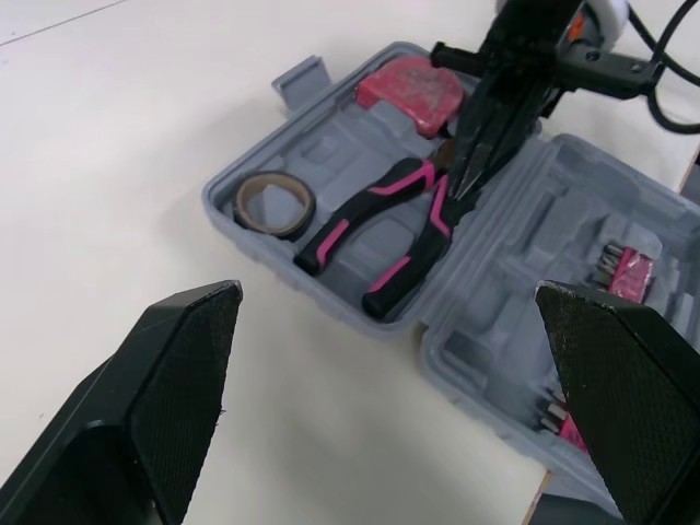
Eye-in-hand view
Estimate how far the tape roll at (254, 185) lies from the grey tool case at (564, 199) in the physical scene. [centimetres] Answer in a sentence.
Taking depth into account, the grey tool case at (564, 199) and the tape roll at (254, 185) are 18.2 cm apart.
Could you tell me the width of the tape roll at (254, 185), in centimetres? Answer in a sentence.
To fit around the tape roll at (254, 185), the fingers should spread 4.2 cm.
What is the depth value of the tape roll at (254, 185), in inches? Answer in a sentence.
The tape roll at (254, 185) appears at a camera distance of 9.0 in.
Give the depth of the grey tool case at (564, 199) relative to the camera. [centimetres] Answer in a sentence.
In camera coordinates, the grey tool case at (564, 199) has a depth of 25.5 cm.
